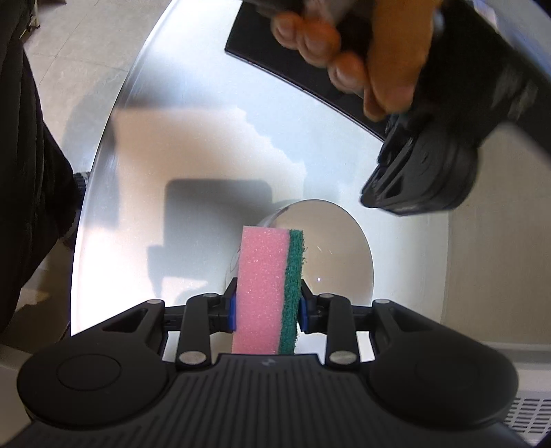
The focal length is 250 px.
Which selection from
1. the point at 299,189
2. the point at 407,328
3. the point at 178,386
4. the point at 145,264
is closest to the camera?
the point at 178,386

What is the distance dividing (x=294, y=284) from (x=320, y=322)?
21 mm

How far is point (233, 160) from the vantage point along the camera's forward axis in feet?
0.867

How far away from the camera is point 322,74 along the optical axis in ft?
1.109

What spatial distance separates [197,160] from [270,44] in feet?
0.658

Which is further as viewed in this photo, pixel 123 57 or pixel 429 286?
pixel 123 57

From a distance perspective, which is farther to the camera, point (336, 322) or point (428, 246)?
point (428, 246)

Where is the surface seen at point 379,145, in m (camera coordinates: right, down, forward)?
(0.186, -0.129, 0.399)

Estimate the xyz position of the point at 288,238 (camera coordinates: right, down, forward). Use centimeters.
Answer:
(0.8, 0.8, 11.5)

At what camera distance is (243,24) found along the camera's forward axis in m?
0.274

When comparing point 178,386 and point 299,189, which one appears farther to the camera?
point 299,189

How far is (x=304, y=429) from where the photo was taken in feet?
0.114

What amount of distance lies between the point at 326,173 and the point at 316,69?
0.163m

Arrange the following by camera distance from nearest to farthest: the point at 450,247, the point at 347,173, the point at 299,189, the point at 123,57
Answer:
the point at 299,189, the point at 347,173, the point at 450,247, the point at 123,57

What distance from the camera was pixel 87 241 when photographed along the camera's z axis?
0.611 ft

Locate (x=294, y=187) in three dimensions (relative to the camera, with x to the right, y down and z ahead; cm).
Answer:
(2.9, -4.0, 30.2)

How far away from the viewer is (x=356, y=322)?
0.089 m

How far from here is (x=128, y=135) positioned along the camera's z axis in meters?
0.209

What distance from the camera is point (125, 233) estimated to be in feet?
0.675

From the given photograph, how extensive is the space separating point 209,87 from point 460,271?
0.558 meters

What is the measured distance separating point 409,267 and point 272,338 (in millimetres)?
418

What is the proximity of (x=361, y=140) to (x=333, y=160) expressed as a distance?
80mm

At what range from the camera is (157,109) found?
22.4 centimetres
